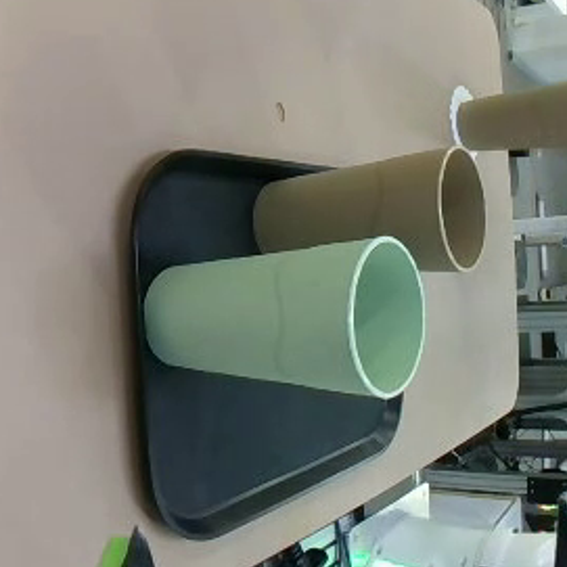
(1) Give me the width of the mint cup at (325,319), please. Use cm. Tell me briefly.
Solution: Looks like 7.1 centimeters.
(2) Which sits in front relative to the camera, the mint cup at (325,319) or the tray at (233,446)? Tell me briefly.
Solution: Should be the mint cup.
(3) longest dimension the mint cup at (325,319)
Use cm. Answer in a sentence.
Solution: I make the mint cup at (325,319) about 17.1 centimeters.
